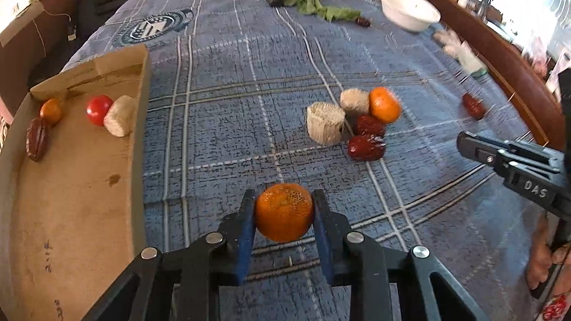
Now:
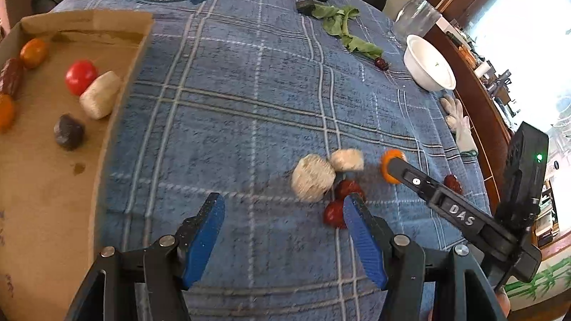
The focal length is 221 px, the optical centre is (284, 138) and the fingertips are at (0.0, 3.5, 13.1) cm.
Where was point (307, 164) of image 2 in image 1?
[315, 110]
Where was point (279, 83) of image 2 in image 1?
[273, 63]
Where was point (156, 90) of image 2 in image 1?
[168, 101]
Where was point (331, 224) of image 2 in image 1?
[359, 159]
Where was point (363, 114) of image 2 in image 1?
[359, 64]
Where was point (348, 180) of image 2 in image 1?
[361, 116]
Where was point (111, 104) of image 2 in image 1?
[130, 122]
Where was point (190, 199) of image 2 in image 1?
[219, 172]
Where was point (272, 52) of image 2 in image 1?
[257, 40]
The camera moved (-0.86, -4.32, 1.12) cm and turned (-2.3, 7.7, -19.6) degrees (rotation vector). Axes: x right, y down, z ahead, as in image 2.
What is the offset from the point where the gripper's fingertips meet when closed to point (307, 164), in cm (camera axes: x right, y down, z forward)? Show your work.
In image 1: (315, 110)
Lens distortion: small
Corrected for the turn = (315, 110) rotated by (2.3, -7.7, 19.6) degrees = (295, 108)
Disparity in y = 108 - 164 = -56 px
Pixels from centre = 108 - 138 = -30 px
Depth = (focal length * move down - pixels from centre * move ahead) / disparity = (221 * (-4.32) - (-30) * 1.12) / (-56) = (-954.72 - (-33.6)) / (-56) = -921.12 / (-56) = 16.4 cm
Right of the camera = (x - centre x) * depth / focal length = (307 - 284) * 16.4 / 221 = 1.7 cm
Down from the camera = (y - centre y) * depth / focal length = (164 - 138) * 16.4 / 221 = 1.9 cm
Offset = (right, down, depth) - fingertips = (1.7, 1.9, 16.4) - (0.0, 3.5, 13.1) = (1.7, -1.6, 3.3) cm
Would closing now pinch that exact spot? no
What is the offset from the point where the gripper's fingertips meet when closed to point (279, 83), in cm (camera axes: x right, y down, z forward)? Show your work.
In image 1: (273, 63)
Lens distortion: too large to triangulate
Depth: about 22.4 cm
Right of the camera = (x - centre x) * depth / focal length = (279 - 284) * 22.4 / 221 = -0.5 cm
Down from the camera = (y - centre y) * depth / focal length = (83 - 138) * 22.4 / 221 = -5.6 cm
Offset = (right, down, depth) - fingertips = (-0.5, -5.6, 22.4) - (0.0, 3.5, 13.1) = (-0.5, -9.1, 9.3) cm
Would closing now pinch that exact spot? no
